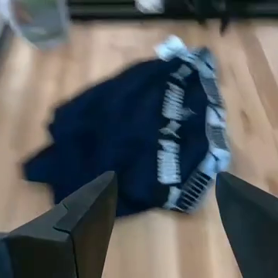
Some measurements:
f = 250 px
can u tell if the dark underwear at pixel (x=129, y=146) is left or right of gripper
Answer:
Left
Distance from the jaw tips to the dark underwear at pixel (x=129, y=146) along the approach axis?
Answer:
About 0.252 m
